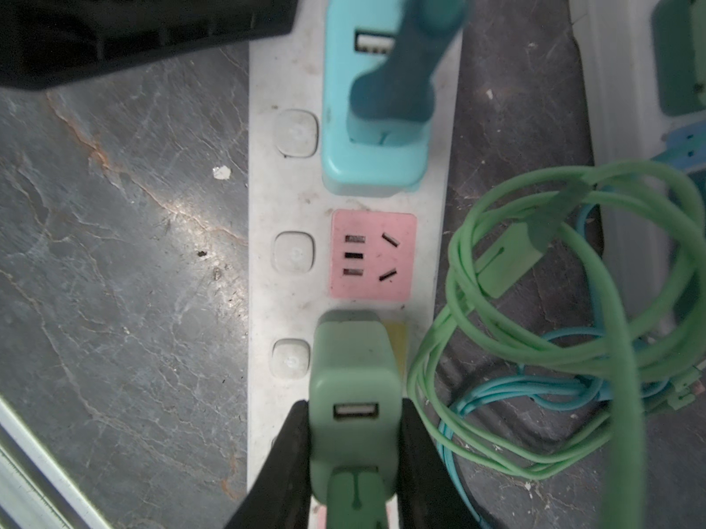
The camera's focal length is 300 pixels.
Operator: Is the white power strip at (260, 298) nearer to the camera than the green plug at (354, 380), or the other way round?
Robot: The green plug
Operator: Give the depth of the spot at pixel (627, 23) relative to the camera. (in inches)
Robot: Roughly 4.4 inches
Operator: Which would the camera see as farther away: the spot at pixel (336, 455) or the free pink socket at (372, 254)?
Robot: The free pink socket at (372, 254)
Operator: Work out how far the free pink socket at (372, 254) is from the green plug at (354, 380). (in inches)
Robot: Roughly 2.0 inches
